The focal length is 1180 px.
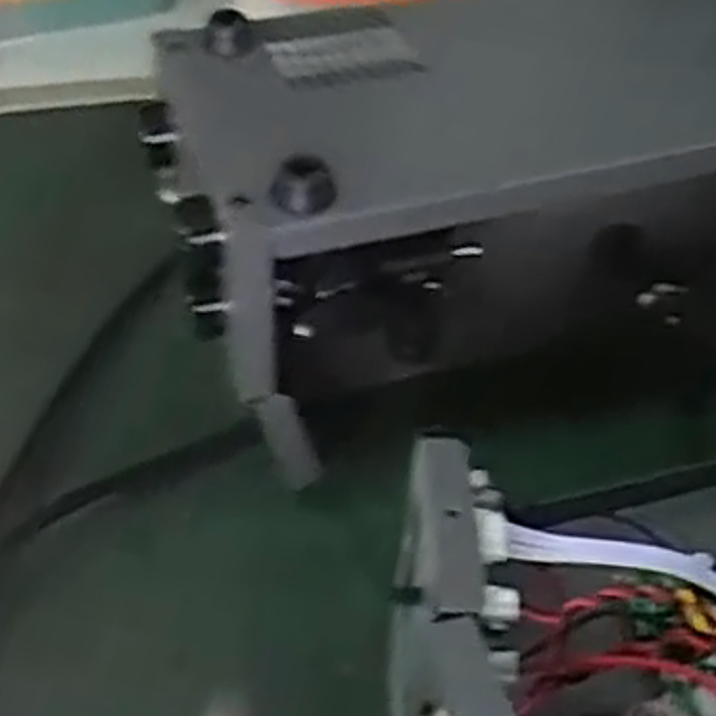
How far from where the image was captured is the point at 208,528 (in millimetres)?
552

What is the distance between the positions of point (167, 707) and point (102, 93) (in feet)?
1.444

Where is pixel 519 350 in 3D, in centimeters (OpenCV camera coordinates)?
(8.4, -0.4, 61.6)

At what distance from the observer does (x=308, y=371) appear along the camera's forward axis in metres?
0.595

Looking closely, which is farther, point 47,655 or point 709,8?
point 709,8

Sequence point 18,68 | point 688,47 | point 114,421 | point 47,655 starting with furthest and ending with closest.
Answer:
point 18,68
point 688,47
point 114,421
point 47,655

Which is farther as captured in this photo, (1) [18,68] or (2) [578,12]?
(1) [18,68]

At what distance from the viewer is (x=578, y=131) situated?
0.679m

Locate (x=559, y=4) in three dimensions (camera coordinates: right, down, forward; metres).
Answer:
(0.102, -0.178, 0.588)

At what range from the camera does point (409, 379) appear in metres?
0.613

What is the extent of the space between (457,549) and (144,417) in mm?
242

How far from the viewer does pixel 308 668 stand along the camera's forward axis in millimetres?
527

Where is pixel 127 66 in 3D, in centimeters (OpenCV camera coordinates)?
(-17.4, -22.0, 87.9)

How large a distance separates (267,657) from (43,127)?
0.430m

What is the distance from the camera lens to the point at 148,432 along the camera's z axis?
576 millimetres

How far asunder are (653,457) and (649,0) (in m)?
0.237

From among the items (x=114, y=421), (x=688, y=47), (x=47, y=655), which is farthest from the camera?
(x=688, y=47)

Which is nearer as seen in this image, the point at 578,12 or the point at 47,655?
the point at 47,655

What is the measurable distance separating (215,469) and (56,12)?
1.433 ft

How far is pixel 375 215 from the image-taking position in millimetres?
444

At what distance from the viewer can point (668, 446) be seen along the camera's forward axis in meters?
0.612

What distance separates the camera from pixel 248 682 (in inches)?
20.77
